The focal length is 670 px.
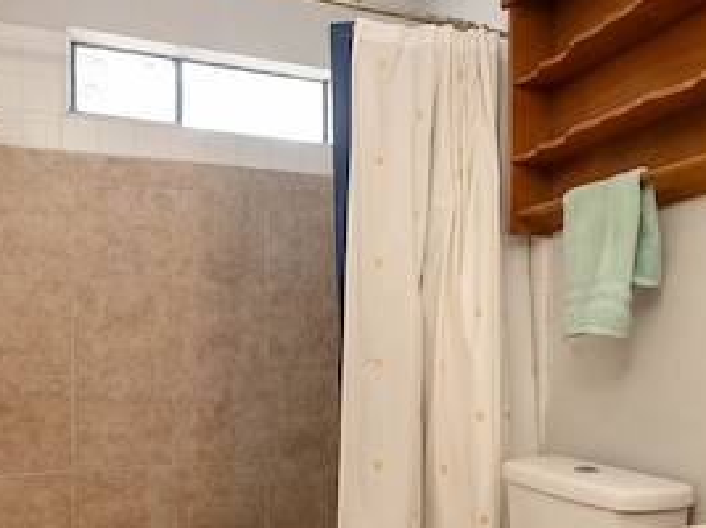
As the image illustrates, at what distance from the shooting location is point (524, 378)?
186 centimetres

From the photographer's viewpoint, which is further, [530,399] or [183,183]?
[183,183]

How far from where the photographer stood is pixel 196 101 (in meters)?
2.59

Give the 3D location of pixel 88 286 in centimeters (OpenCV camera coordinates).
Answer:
(-84, 9, 228)

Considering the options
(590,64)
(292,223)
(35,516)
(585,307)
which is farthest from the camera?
(292,223)

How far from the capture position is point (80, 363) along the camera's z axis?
7.35ft

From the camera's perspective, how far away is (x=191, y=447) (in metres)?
2.31

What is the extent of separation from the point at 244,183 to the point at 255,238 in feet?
0.64

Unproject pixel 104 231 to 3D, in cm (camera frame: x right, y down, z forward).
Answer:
(-80, -8, 232)

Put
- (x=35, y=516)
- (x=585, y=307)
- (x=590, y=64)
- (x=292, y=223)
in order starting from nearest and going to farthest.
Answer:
(x=585, y=307) < (x=590, y=64) < (x=35, y=516) < (x=292, y=223)

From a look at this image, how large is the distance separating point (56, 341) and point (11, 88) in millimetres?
791

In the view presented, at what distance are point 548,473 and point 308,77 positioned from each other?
5.94 ft

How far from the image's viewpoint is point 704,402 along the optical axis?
4.32ft

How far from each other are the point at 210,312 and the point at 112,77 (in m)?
0.87

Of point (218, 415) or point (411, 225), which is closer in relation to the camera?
point (411, 225)

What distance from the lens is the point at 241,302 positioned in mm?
2439

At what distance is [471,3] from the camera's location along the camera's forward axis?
7.59 ft

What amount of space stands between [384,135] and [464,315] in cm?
52

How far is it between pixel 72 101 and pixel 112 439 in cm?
112

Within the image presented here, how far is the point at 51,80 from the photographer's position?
2.33 m

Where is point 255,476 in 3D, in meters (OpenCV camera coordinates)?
(-0.35, 0.78, 2.36)

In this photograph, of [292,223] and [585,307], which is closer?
[585,307]

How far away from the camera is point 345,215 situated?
188 centimetres
